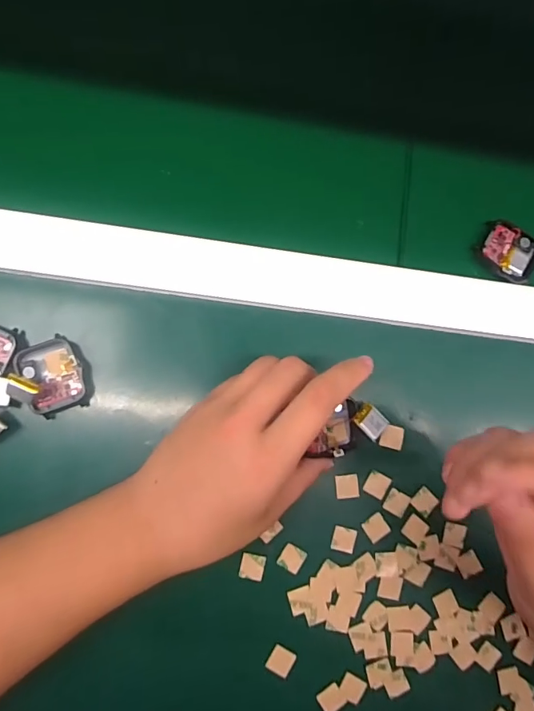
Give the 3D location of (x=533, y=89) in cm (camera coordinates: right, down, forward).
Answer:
(47.4, -47.2, 81.9)

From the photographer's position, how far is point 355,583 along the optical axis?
311mm

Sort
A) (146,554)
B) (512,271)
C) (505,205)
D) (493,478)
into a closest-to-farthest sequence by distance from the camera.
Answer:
(493,478) → (146,554) → (512,271) → (505,205)

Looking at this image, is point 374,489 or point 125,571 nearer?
point 125,571

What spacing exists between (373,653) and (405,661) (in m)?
0.02

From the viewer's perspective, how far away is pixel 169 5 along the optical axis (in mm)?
682

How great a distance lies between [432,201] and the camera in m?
0.36

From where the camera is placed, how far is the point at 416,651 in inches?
12.30

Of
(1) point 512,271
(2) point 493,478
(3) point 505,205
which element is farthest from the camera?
(3) point 505,205

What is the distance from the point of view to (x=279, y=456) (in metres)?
0.24

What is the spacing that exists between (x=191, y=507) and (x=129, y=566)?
0.150 ft

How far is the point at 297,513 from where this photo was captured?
312 mm

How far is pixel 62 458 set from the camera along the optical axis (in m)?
0.29

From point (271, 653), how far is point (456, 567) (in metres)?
0.14

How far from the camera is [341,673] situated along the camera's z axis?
1.003 feet

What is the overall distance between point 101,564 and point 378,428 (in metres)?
0.18

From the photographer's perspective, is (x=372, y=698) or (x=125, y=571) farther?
(x=372, y=698)

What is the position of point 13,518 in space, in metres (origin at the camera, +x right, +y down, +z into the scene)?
(-0.155, 0.099, 0.282)

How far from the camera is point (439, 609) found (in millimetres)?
317

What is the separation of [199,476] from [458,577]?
0.678 feet

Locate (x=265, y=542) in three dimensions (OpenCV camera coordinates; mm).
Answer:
(-1, 124, 307)

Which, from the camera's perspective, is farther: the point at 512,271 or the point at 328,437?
the point at 512,271

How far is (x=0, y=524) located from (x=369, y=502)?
0.24m
